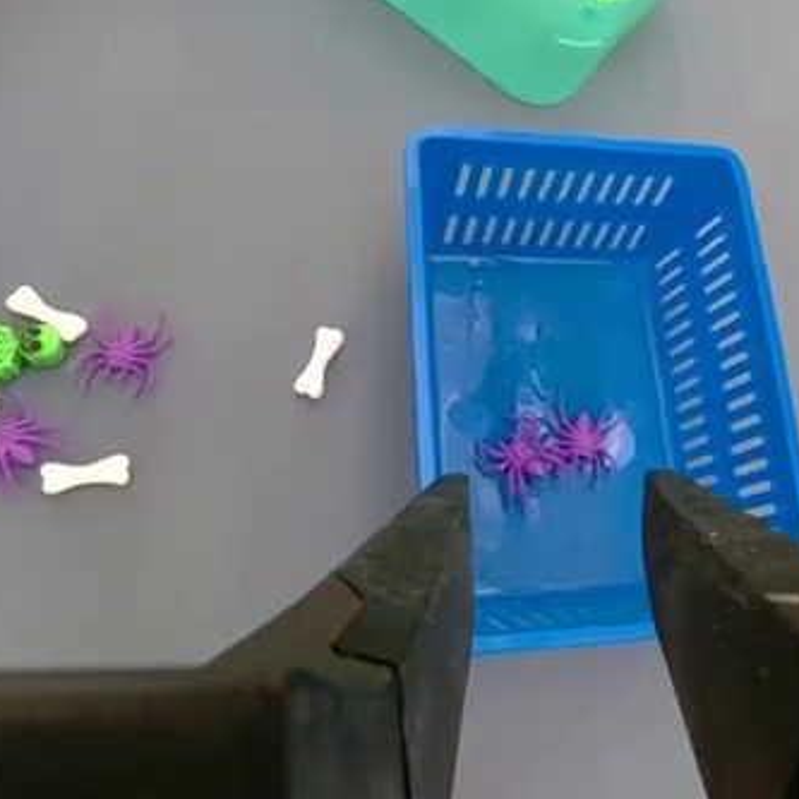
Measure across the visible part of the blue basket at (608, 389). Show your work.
Actual span ≈ 15.1 cm
Edge pixels: (550, 134), (644, 639)
Apparent span = √((644 - 550)² + (639 - 134)²) = 514 px
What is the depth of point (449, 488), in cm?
9.8
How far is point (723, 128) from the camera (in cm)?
33.6
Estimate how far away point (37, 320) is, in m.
0.249
